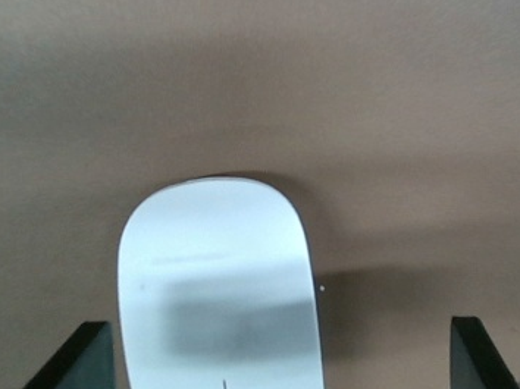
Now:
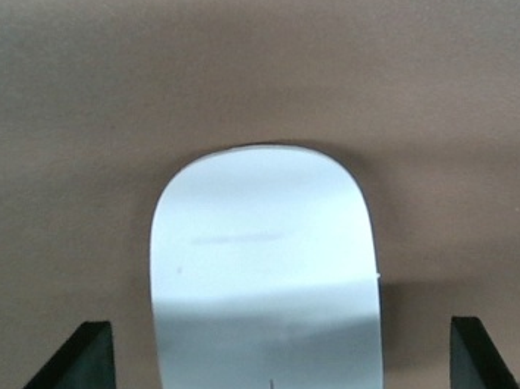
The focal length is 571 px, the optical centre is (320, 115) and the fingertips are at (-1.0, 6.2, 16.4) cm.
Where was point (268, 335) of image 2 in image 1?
[219, 340]
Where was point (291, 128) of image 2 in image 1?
[238, 160]
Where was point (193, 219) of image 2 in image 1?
[154, 243]
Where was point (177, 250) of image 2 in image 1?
[140, 270]
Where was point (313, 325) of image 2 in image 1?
[256, 327]
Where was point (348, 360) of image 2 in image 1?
[291, 360]
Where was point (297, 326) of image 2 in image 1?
[243, 329]
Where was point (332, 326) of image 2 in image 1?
[272, 327]
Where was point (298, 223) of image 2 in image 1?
[243, 243]
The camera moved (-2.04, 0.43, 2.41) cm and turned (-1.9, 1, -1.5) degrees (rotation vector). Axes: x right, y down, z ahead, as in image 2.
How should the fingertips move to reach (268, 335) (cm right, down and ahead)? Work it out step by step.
Match in image 1: (219, 340)
Lens distortion: small
Corrected for the turn = (219, 340) rotated by (1.9, -1, 1.5) degrees = (204, 316)
Shift in x = 204 − 268 = -64 px
Pixels from centre = 204 − 320 = -116 px
Depth = (focal length × move right − pixels from centre × move ahead) ÷ shift = (571 × (-2.04) − (-116) × 2.41) ÷ (-64) = (-1164.84 − (-279.56)) ÷ (-64) = -885.28 ÷ (-64) = 13.8 cm
Right of the camera = (x − centre x) × depth ÷ focal length = (268 − 320) × 13.8 ÷ 571 = -1.3 cm
Down from the camera = (y − centre y) × depth ÷ focal length = (335 − 115) × 13.8 ÷ 571 = 5.3 cm
Offset = (right, down, depth) − fingertips = (-1.3, 5.3, 13.8) − (-1.0, 6.2, 16.4) = (-0.3, -0.9, -2.6) cm
If I closed now, would that point be between the fingertips? maybe
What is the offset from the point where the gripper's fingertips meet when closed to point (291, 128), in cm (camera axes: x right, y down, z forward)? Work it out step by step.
Match in image 1: (238, 160)
Lens distortion: small
Corrected for the turn = (238, 160) rotated by (1.9, -1, 1.5) degrees = (227, 139)
Shift in x = 227 − 291 = -64 px
Pixels from centre = 227 − 320 = -93 px
Depth = (focal length × move right − pixels from centre × move ahead) ÷ shift = (571 × (-2.04) − (-93) × 2.41) ÷ (-64) = (-1164.84 − (-224.13)) ÷ (-64) = -940.71 ÷ (-64) = 14.7 cm
Right of the camera = (x − centre x) × depth ÷ focal length = (291 − 320) × 14.7 ÷ 571 = -0.7 cm
Down from the camera = (y − centre y) × depth ÷ focal length = (128 − 115) × 14.7 ÷ 571 = 0.3 cm
Offset = (right, down, depth) − fingertips = (-0.7, 0.3, 14.7) − (-1.0, 6.2, 16.4) = (0.3, -5.9, -1.7) cm
If I closed now, would that point be between the fingertips? no
